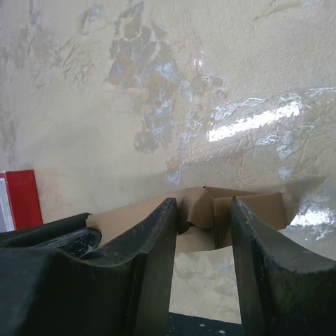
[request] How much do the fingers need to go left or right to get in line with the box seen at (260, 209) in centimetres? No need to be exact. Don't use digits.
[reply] right four centimetres
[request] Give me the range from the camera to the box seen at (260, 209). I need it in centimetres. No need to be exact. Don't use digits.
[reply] seventeen centimetres
